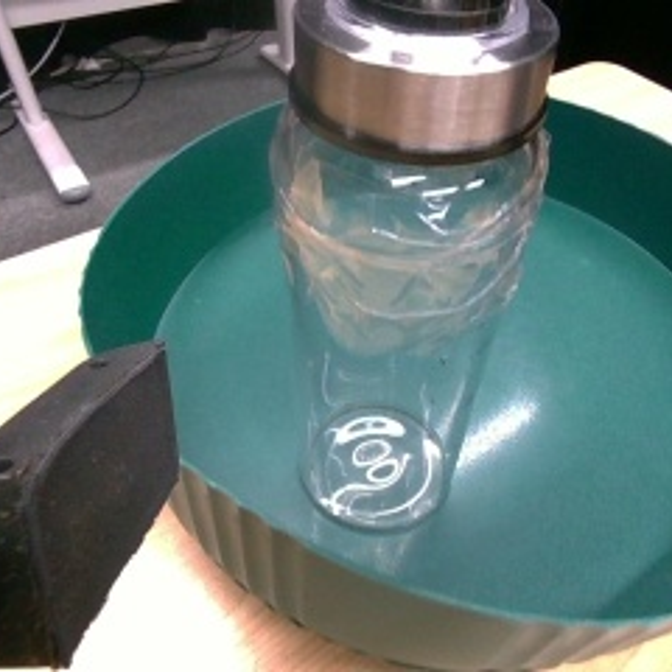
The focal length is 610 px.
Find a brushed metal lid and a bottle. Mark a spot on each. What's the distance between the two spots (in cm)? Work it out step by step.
Brushed metal lid: at (418, 77), depth ≈ 9.9 cm
Bottle: at (407, 152), depth ≈ 10.8 cm
Gap across the image ≈ 1.0 cm
Depth gap = 10.8 − 9.9 = 0.9 cm
Straight-line distance = √(gap across the image² + depth gap²) = √(1.0² + 0.9²) = 1.3 cm
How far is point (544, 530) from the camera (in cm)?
22.9
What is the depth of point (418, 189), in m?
0.113
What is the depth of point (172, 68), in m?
1.861
